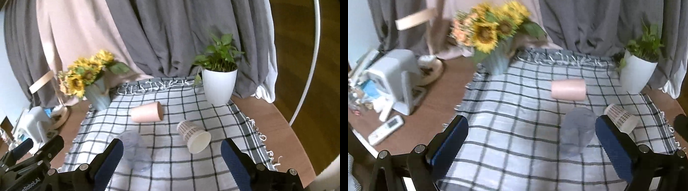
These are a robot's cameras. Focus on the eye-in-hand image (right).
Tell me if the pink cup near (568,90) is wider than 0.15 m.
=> No
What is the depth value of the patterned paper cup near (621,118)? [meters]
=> Approximately 0.349 m
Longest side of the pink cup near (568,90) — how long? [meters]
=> Approximately 0.109 m
